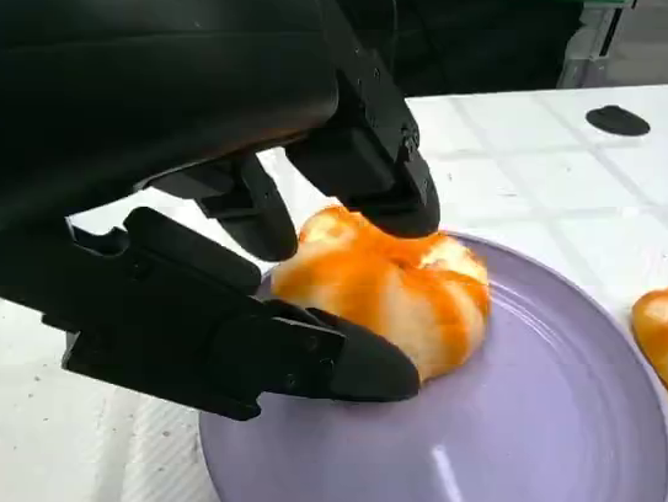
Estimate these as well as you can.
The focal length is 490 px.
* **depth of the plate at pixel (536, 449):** 20.9 cm.
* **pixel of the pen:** Pen not visible.
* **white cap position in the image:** No white cap in this image.
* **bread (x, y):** (400, 287)
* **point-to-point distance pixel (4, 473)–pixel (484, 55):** 70.5 cm.
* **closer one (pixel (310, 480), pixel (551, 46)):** Pixel (310, 480).
